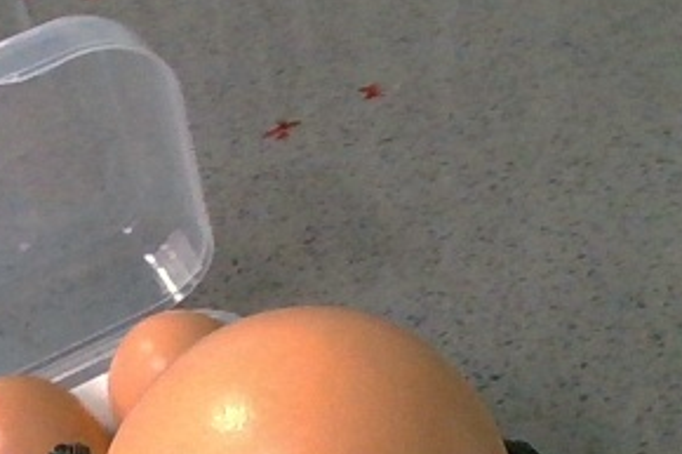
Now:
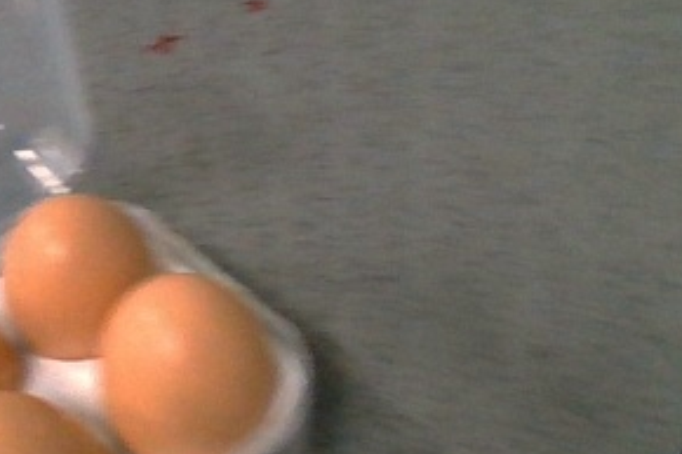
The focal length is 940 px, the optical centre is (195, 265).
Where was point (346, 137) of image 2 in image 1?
[457, 231]
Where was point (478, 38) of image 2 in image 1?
[591, 132]
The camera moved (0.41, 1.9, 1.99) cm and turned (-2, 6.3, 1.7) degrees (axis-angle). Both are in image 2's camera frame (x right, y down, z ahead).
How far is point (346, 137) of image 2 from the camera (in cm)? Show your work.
In image 1: (457, 231)
Lens distortion: small
Corrected for the turn = (457, 231) rotated by (2, -6.3, -1.7) degrees = (347, 193)
Parallax in y = 193 − 137 = 56 px
Pixels from centre = 193 − 265 = -72 px
Depth = (focal length × move down − pixels from centre × move ahead) ÷ parallax = (940 × 1.9 − (-72) × 1.99) ÷ 56 = (1786 − (-143.28)) ÷ 56 = 1929.28 ÷ 56 = 34.5 cm
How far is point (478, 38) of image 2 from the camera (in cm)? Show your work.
In image 1: (591, 132)
Lens distortion: small
Corrected for the turn = (591, 132) rotated by (2, -6.3, -1.7) degrees = (472, 94)
Parallax in y = 94 − 38 = 56 px
Pixels from centre = 94 − 265 = -171 px
Depth = (focal length × move down − pixels from centre × move ahead) ÷ parallax = (940 × 1.9 − (-171) × 1.99) ÷ 56 = (1786 − (-340.29)) ÷ 56 = 2126.29 ÷ 56 = 38.0 cm
